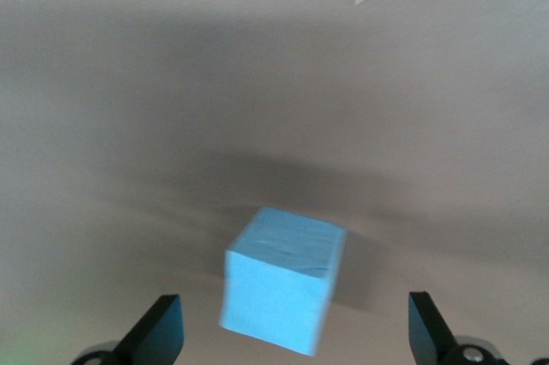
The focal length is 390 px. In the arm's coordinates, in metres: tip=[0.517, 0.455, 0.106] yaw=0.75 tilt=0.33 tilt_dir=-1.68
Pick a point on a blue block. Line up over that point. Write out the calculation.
Blue block: at (282, 263)
Where the gripper would land: (342, 199)
Offset right in the image ≈ -0.021 m
Offset up in the image ≈ -0.012 m
Image right, in the arm's axes = (cos(yaw), sin(yaw)) = (cos(0.75), sin(0.75)) = (0.732, 0.682)
Image up, in the arm's axes = (-sin(yaw), cos(yaw)) = (-0.682, 0.732)
Move = offset right × image right + offset up × image up = -0.021 × (0.732, 0.682) + (-0.012) × (-0.682, 0.732) = (-0.007, -0.023) m
Goal = tip + move = (0.517, 0.455) + (-0.007, -0.023) = (0.510, 0.432) m
Distance to move = √((-0.007)² + (-0.023)²) = 0.024 m
Lined up before the move (within 0.02 m)? 0.024 ≥ 0.02, so no
